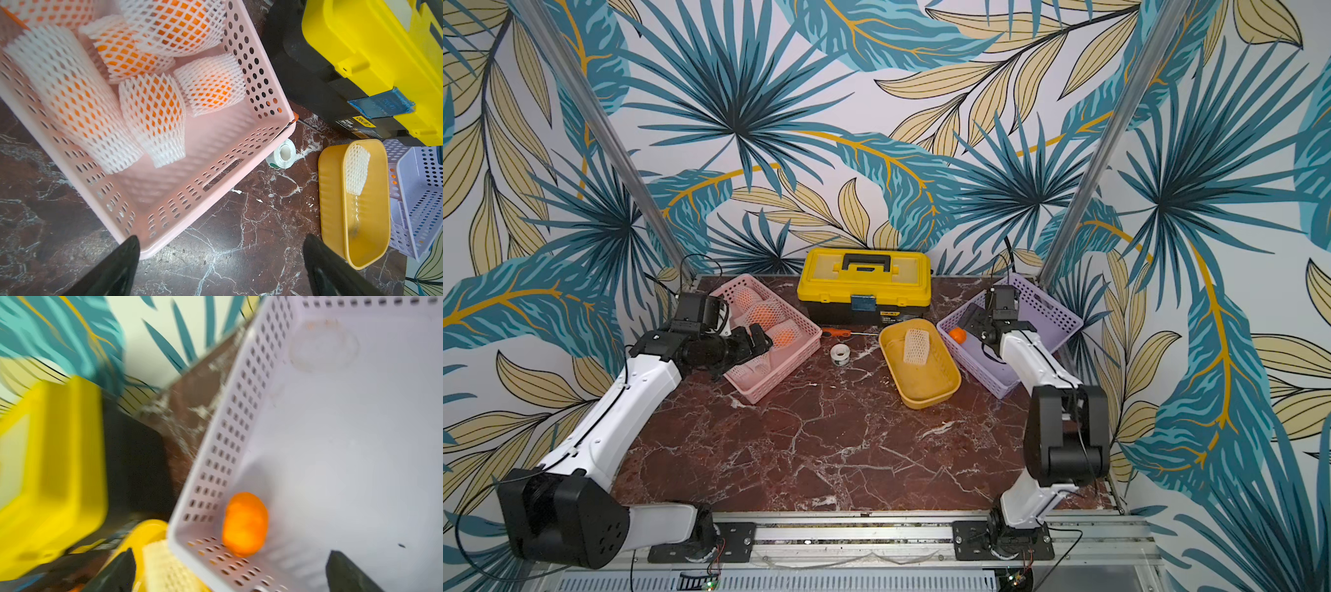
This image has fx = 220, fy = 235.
If I want the fingers aimed exactly at the lilac basket seen at (259, 384), how do I shift them without going forward? [cm]
Answer:
right: 3.8 cm, up: 2.2 cm
Please estimate how far the lilac basket seen at (259, 384) lies ahead of the gripper tips along its pointing axis. [cm]
Answer:
approximately 22.1 cm
